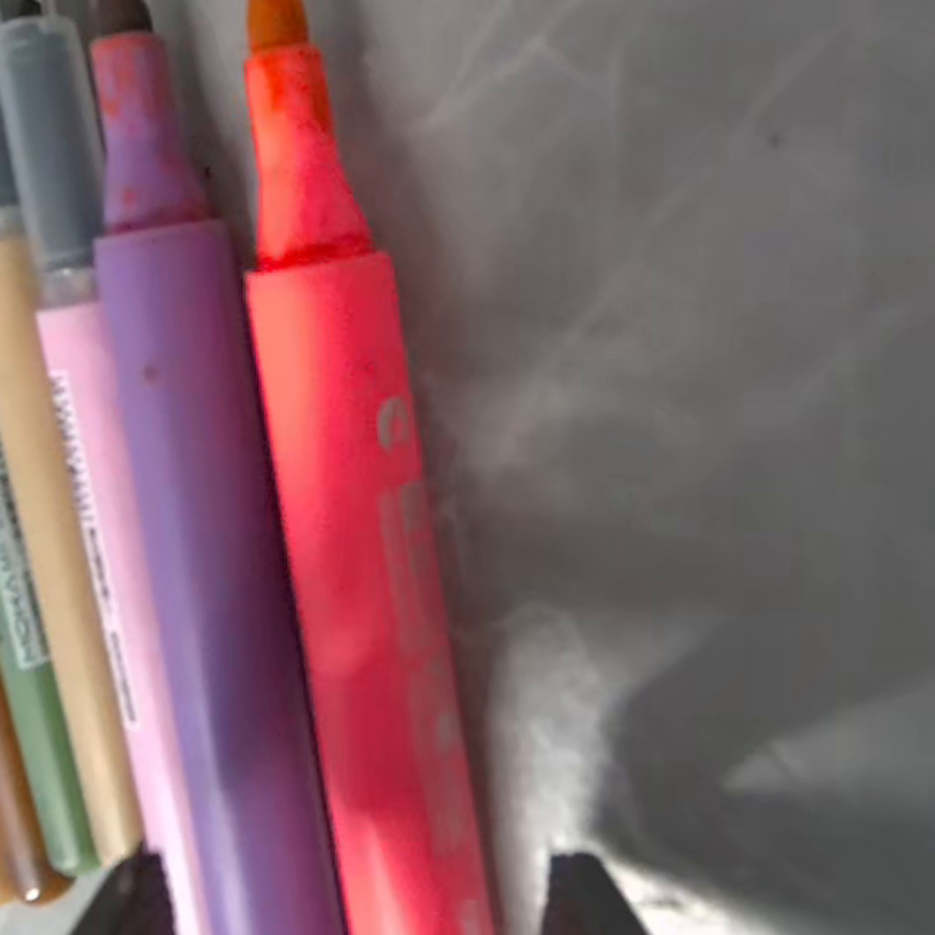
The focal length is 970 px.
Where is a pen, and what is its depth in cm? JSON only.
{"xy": [336, 408], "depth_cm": 9.6}
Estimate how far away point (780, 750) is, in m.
0.093
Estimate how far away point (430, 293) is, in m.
0.103
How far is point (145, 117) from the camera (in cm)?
10.5
